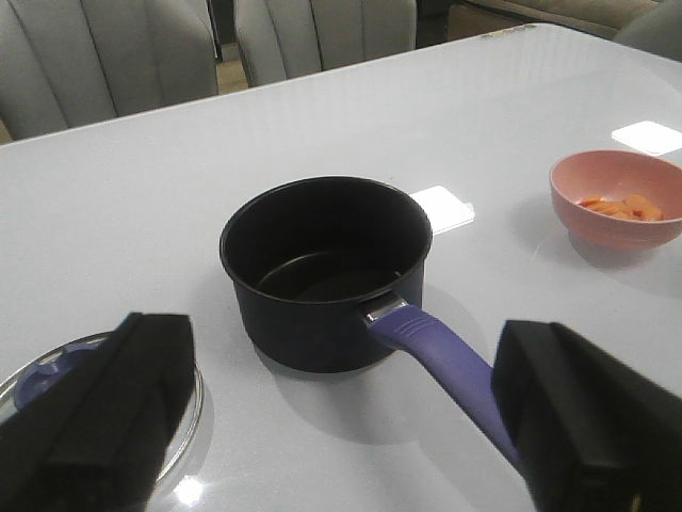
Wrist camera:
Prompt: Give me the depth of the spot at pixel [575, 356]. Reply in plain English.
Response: Roughly 88 millimetres from the viewpoint.

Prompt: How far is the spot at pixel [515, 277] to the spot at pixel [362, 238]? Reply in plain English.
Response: It comes to 146 millimetres.

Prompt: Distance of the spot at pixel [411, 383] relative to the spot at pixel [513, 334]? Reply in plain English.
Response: Roughly 316 millimetres.

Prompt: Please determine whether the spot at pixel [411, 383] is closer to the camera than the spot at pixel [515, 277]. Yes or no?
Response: Yes

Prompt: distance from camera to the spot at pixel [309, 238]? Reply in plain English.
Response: 513 millimetres from the camera.

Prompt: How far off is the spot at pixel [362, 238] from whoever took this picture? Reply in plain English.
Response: Maybe 503 millimetres.

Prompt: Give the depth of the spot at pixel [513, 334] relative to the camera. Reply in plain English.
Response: I'd say 98 millimetres.

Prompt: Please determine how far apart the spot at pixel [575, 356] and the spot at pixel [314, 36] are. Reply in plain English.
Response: About 1391 millimetres, straight-line.

